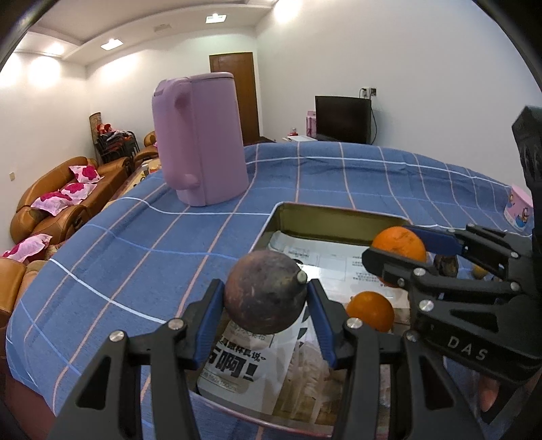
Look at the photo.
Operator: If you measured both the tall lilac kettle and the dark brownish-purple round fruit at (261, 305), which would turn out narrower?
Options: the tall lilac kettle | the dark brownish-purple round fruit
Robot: the dark brownish-purple round fruit
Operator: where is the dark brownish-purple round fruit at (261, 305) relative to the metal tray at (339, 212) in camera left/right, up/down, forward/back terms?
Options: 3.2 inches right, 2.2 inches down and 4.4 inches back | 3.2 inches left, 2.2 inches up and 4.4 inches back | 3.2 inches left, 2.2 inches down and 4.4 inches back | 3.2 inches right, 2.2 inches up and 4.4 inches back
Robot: 3.2 inches left, 2.2 inches down and 4.4 inches back
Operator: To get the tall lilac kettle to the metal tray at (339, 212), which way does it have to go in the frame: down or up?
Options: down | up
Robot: down
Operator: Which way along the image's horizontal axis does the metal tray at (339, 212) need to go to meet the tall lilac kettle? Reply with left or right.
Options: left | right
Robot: left
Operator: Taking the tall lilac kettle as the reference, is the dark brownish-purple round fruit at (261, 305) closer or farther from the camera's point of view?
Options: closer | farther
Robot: closer
